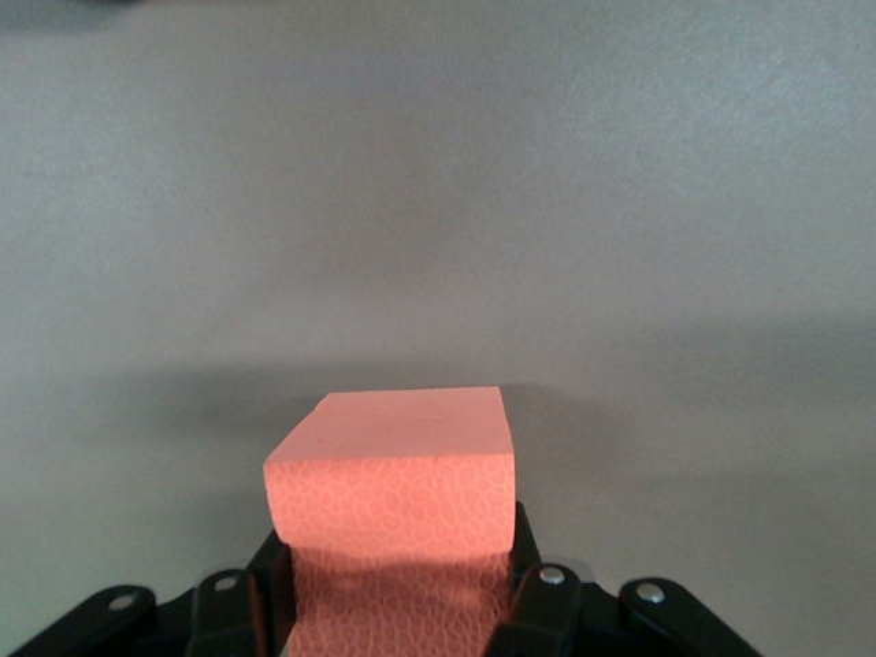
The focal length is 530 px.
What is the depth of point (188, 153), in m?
0.211
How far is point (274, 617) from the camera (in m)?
0.121
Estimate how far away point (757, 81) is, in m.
0.184
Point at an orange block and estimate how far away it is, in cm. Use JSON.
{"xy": [390, 485], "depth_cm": 12.1}
